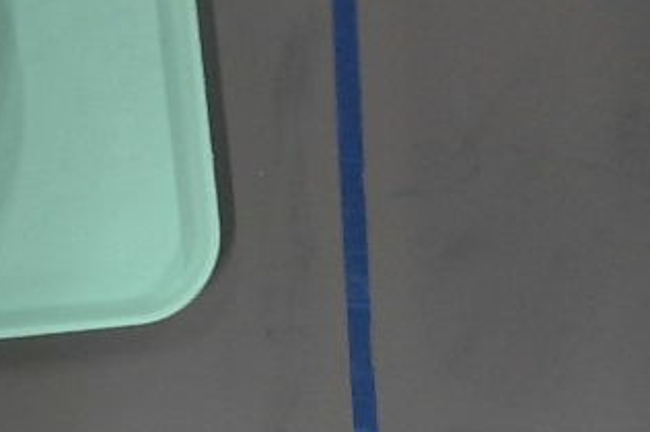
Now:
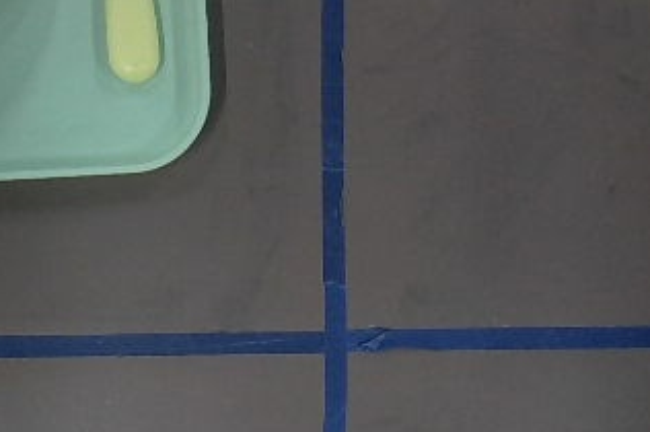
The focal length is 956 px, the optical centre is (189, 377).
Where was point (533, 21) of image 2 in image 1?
[575, 133]
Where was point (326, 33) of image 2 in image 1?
[344, 157]
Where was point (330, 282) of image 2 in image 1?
[361, 431]
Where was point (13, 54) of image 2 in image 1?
out of view
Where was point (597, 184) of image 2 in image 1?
out of view
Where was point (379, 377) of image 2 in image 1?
out of view
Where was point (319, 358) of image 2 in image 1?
out of view
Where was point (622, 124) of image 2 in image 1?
out of view
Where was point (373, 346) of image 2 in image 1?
out of view
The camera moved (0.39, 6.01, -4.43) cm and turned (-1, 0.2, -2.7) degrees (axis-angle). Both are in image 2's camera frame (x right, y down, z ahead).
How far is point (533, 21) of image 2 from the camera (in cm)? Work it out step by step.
Match in image 1: (575, 133)
Lens distortion: small
With the camera's turn undone = (575, 133) rotated by (1, -0.2, 2.7) degrees = (584, 134)
Parallax in y = 134 − 21 = 113 px
Pixels from centre = 134 − 377 = -243 px
Depth = (focal length × move down − pixels from centre × move ahead) ÷ parallax = (956 × 6.01 − (-243) × (-4.43)) ÷ 113 = (5745.56 − 1076.49) ÷ 113 = 4669.07 ÷ 113 = 41.3 cm
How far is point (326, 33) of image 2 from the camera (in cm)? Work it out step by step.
Match in image 1: (344, 157)
Lens distortion: small
With the camera's turn undone = (344, 157) rotated by (1, -0.2, 2.7) degrees = (352, 147)
Parallax in y = 147 − 33 = 114 px
Pixels from centre = 147 − 377 = -230 px
Depth = (focal length × move down − pixels from centre × move ahead) ÷ parallax = (956 × 6.01 − (-230) × (-4.43)) ÷ 114 = (5745.56 − 1018.9) ÷ 114 = 4726.66 ÷ 114 = 41.5 cm
